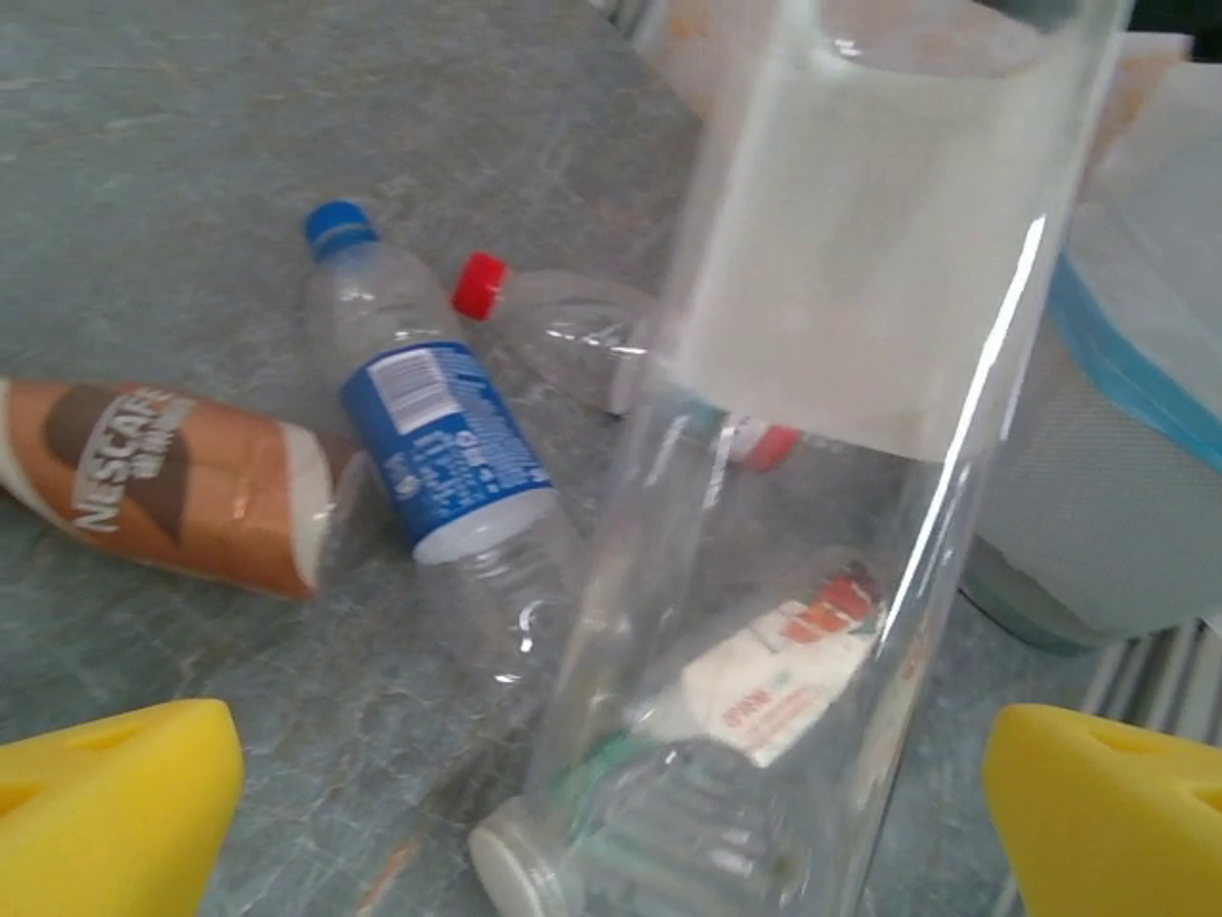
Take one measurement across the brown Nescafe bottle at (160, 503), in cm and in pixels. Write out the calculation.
Real size ≈ 5.3 cm
Edge pixels: (146, 560), (186, 399)
Size in the image = √((186 − 146)² + (560 − 399)²) = 166 px
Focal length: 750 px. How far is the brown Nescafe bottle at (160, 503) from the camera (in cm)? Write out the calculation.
Distance = focal length × real size / size in the image = 750 × 5.3 / 166 = 23.9 cm
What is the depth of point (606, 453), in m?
0.394
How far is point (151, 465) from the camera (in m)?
0.227
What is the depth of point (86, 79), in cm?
37.3
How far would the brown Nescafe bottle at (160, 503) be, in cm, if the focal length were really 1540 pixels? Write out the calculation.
Distance = focal length × real size / size in the image = 1540 × 5.3 / 166 = 49.2 cm
